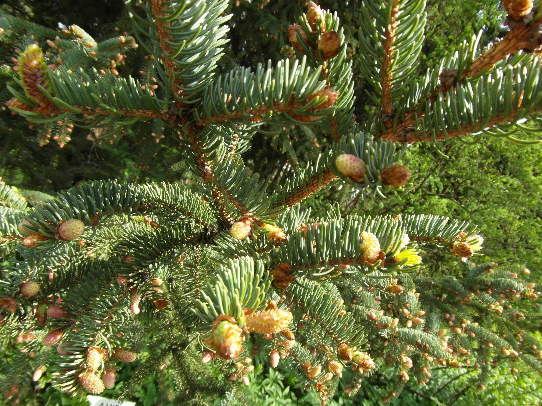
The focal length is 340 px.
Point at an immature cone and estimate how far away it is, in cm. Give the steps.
Pixel: (34, 77)
Edge pixels: (27, 45), (43, 114)
Span in the image = sqrt((43 - 27)**2 + (114 - 45)**2) = 71 px
Actual span ~ 2.8 cm
Distance = focal length * actual span / span in the image = 340 * 2.8 / 71 = 13.4 cm
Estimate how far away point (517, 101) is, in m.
0.133
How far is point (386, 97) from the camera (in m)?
0.176
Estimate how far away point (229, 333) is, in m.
0.119
